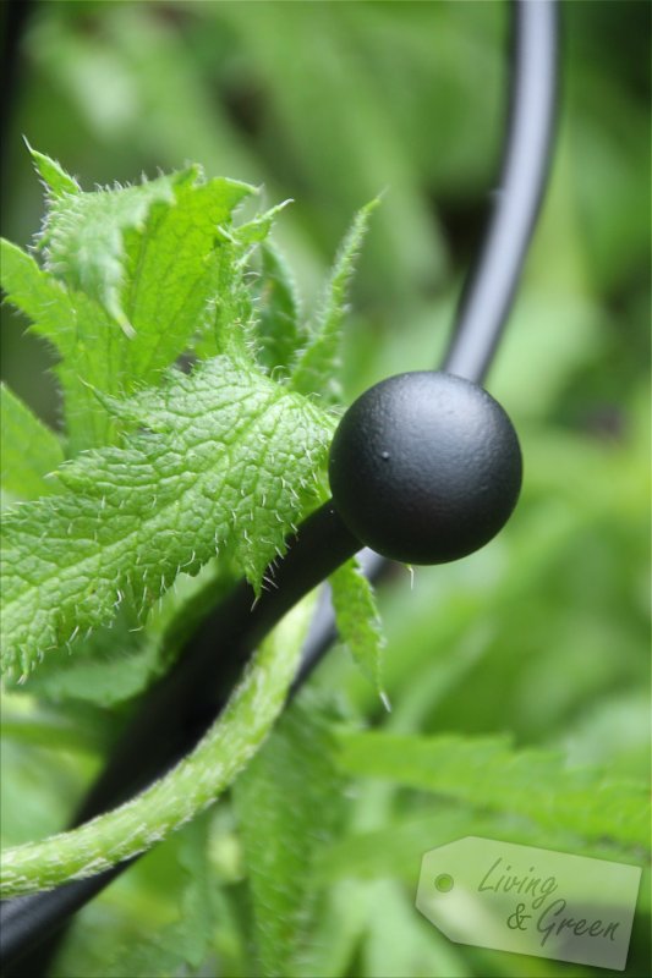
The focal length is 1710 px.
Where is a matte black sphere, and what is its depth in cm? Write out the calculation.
Location: (425, 468)
Opposite edges: (351, 529), (498, 405)
Size in pixels = sqrt((498 - 351)^2 + (529 - 405)^2) = 192 px
Actual size: about 2.3 cm
Distance = focal length * actual size / size in pixels = 1710 * 2.3 / 192 = 20.5 cm
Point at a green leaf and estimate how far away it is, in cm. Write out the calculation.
Location: (505, 780)
Opposite edges: (341, 741), (647, 817)
Size in pixels = sqrt((647 - 341)^2 + (817 - 741)^2) = 315 px
Actual size: about 5.2 cm
Distance = focal length * actual size / size in pixels = 1710 * 5.2 / 315 = 28.2 cm
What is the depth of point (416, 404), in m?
0.206
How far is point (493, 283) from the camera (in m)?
0.320
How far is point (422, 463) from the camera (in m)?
0.203
